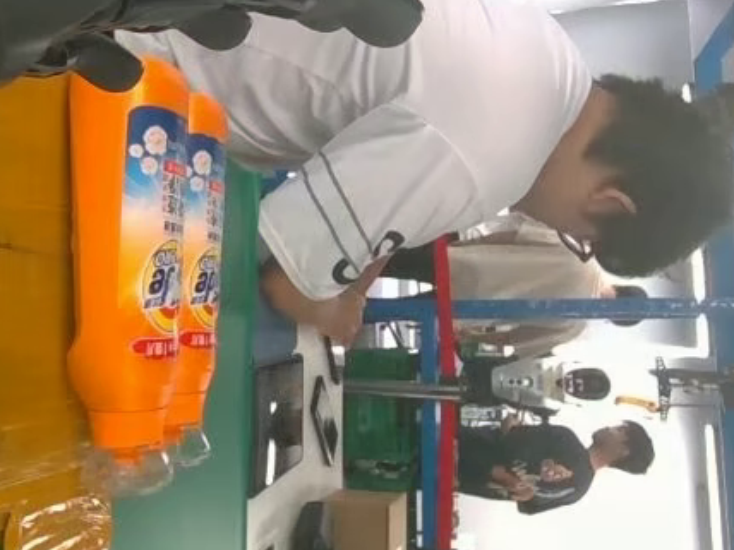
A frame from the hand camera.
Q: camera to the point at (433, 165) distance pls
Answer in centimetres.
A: Maybe 76.2 centimetres.
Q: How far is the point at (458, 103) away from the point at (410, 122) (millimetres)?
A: My estimate is 55 millimetres.
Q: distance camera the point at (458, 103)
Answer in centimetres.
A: Roughly 76.9 centimetres from the viewpoint.
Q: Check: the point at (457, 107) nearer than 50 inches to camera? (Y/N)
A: Y.
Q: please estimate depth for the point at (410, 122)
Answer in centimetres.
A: Around 75.6 centimetres.
